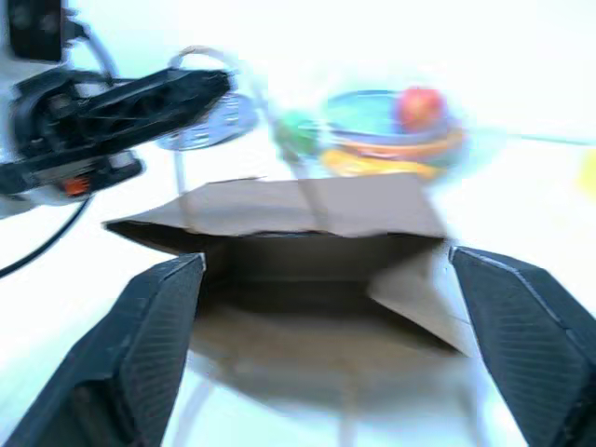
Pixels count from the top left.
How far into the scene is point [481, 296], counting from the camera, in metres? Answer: Point [481, 296] sits about 0.088 metres away.
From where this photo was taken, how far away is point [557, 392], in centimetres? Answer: 6.3 centimetres or so.
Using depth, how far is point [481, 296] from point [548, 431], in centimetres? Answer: Around 3.0 centimetres.
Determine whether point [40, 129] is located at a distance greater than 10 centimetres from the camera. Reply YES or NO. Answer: YES
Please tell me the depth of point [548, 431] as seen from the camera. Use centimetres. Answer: Maybe 6.5 centimetres.
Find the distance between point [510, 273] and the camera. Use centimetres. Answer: It's 7.6 centimetres away.
